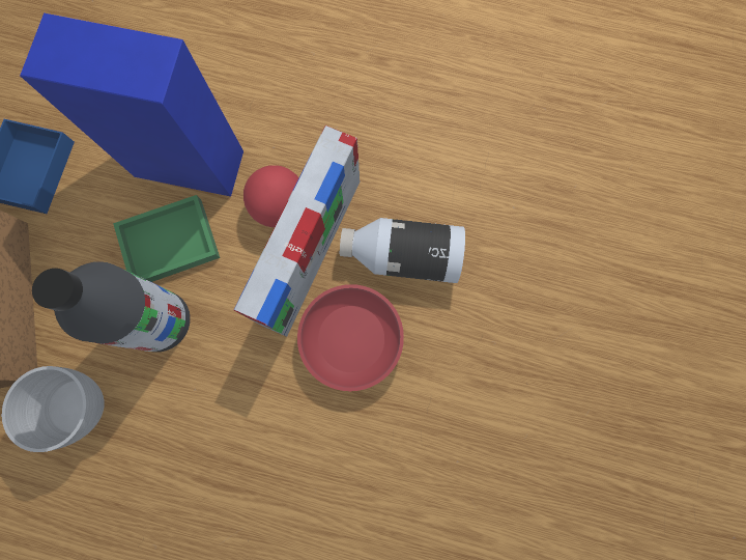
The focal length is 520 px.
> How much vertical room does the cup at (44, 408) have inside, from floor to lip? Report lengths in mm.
54 mm
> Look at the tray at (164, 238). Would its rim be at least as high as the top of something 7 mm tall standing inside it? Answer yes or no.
yes
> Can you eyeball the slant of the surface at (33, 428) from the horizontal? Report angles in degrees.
79°
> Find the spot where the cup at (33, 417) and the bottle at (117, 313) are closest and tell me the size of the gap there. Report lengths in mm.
47 mm
